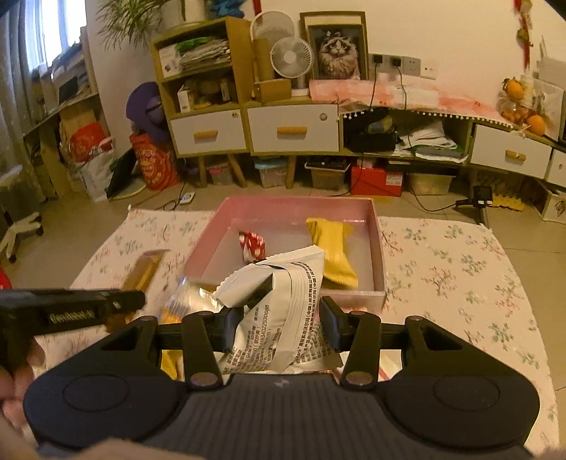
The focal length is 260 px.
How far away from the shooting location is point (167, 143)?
1259 mm

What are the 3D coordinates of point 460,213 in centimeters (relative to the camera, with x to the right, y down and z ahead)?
(76.9, -11.9, 93.3)

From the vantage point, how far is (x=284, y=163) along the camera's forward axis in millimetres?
1145

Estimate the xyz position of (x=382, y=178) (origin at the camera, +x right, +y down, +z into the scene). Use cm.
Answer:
(43.0, -26.6, 104.2)

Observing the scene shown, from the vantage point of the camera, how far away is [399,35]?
824 millimetres

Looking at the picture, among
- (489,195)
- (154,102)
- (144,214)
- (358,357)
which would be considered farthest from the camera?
(154,102)

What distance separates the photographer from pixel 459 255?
1.134ft

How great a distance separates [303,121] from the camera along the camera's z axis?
3.167 ft

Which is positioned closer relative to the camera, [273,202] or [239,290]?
[239,290]

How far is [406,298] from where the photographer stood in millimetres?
303

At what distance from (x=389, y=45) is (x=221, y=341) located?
1.316 m

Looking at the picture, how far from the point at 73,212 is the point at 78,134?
57.1cm

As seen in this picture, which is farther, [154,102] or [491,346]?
[154,102]

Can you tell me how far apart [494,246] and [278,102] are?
0.901 m

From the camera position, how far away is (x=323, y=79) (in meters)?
1.045

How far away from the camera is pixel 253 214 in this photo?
470 mm

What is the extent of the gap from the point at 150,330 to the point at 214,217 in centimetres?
35.4

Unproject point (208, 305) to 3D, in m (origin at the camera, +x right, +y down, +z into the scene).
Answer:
(-0.079, 0.070, 0.273)

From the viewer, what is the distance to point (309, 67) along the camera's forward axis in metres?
0.909

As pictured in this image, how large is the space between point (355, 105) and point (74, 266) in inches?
56.43

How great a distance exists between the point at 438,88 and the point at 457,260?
0.948 metres

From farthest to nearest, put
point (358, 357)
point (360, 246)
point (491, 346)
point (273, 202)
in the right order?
point (273, 202), point (360, 246), point (491, 346), point (358, 357)

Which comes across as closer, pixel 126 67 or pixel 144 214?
pixel 144 214
